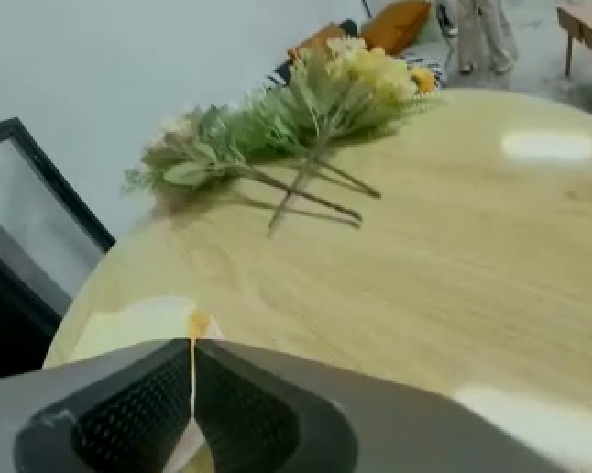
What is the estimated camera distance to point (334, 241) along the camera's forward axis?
0.225m

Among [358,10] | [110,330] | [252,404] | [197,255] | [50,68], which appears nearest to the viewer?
[252,404]

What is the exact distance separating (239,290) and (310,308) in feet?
0.197

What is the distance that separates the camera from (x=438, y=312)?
0.517ft

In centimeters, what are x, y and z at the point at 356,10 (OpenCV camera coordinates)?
(65.0, -185.4, 202.1)

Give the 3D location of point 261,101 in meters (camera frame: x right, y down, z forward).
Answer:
(-0.038, -0.178, 0.345)

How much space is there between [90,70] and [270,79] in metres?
0.838

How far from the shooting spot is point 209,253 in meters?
0.260

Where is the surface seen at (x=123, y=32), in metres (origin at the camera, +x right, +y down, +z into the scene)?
(-0.548, -0.725, 0.683)

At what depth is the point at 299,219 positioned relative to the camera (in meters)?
0.260

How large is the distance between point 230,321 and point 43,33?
100.8 centimetres

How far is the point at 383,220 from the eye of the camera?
225 millimetres

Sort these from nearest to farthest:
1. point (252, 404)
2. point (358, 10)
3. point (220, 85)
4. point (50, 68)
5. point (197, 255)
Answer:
point (252, 404) → point (197, 255) → point (50, 68) → point (220, 85) → point (358, 10)

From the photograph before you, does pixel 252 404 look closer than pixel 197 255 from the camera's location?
Yes

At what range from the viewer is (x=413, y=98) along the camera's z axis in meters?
0.321

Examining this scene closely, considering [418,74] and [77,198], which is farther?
[77,198]

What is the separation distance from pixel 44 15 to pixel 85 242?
76.4 centimetres

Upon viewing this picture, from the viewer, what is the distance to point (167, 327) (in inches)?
6.40

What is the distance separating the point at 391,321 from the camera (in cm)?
16.3

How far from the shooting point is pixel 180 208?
1.171 feet

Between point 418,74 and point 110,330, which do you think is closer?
point 110,330

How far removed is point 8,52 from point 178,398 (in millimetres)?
1010

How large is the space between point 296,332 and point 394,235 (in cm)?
9.8
